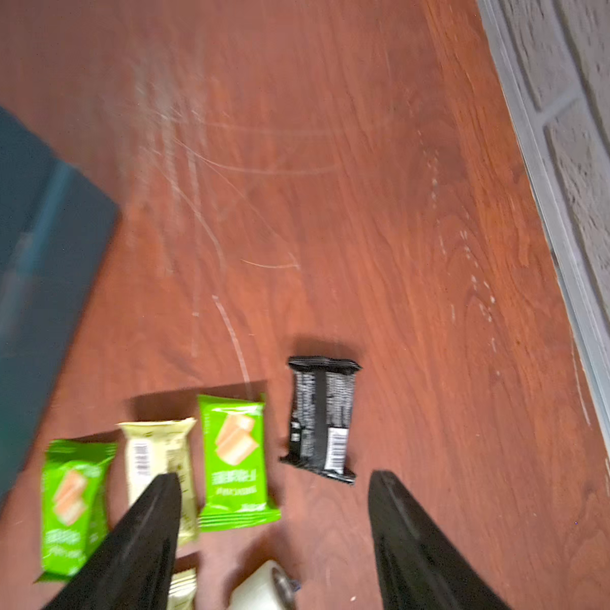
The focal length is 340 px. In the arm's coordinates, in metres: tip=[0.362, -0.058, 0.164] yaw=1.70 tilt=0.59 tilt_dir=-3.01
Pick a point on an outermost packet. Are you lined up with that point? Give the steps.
Outermost packet: pixel (324, 418)
Where the gripper would land: (282, 405)
Gap right in the picture ≈ 0.028 m
Gap up in the picture ≈ -0.005 m
Picture right, in the arm's axes = (cos(yaw), sin(yaw)) = (cos(1.70), sin(1.70)) = (-0.129, 0.992)
Picture up, in the arm's axes = (-sin(yaw), cos(yaw)) = (-0.992, -0.129)
Move = gap right × picture right + gap up × picture up = 0.028 × (-0.129, 0.992) + (-0.005) × (-0.992, -0.129) = (0.001, 0.028) m
Target = tip + move = (0.362, -0.058) + (0.001, 0.028) = (0.363, -0.030) m
Length of the move = √(0.001² + 0.028²) = 0.028 m
Lined up (within 0.02 m)? 0.028 ≥ 0.02, so no
